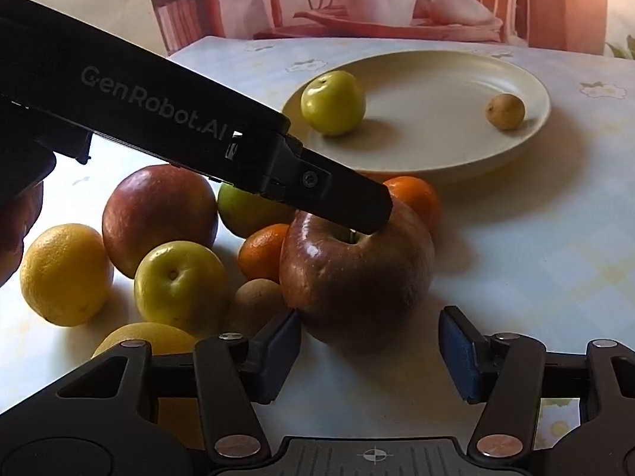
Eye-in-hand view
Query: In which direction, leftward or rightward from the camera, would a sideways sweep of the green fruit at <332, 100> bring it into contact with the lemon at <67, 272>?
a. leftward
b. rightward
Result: a
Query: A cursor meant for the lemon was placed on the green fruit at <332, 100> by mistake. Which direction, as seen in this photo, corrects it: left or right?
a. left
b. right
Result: a
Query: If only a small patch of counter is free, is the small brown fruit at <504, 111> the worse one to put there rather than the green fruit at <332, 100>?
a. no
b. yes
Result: a
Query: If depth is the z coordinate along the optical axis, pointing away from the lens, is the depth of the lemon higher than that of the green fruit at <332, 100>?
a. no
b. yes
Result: a
